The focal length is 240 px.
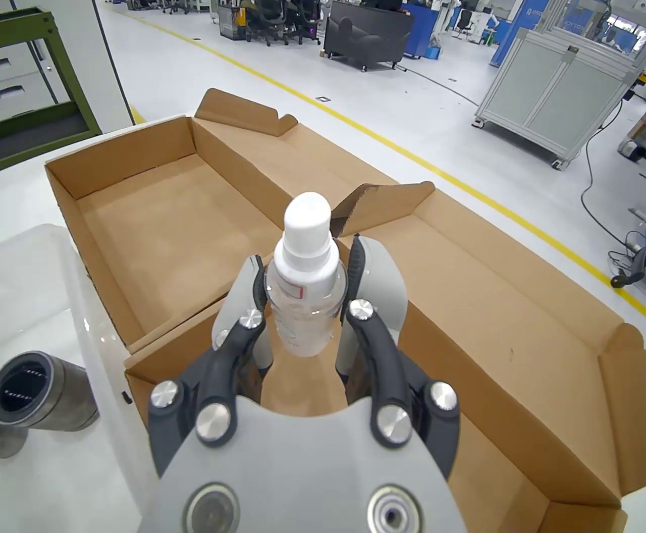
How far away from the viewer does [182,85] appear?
7.092 feet

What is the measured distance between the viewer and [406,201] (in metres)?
0.35

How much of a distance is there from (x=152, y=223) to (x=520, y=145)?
3.18 meters

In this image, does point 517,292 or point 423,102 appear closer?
point 517,292

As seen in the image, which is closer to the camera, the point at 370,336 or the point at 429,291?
the point at 370,336

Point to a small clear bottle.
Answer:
(304,268)

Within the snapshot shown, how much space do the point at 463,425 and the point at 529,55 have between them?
3024 millimetres

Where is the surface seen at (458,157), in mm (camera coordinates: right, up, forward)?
(1173, 798, 1880)

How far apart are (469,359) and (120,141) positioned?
0.51 meters

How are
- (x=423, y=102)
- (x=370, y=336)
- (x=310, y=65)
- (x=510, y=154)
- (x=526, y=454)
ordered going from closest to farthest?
(x=370, y=336) < (x=526, y=454) < (x=510, y=154) < (x=423, y=102) < (x=310, y=65)

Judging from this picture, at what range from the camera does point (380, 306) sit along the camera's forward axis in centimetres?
9.8

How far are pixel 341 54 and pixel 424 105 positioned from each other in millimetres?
1506

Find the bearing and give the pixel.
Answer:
[41,397]

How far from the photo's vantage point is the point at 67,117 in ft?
2.64

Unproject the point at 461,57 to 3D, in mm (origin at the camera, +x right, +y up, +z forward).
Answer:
(3278, 4391, 4938)

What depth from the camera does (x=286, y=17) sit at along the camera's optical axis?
3557mm

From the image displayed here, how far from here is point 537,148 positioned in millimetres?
2275

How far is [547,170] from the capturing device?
1999 millimetres

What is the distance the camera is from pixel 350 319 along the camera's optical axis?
0.09 m
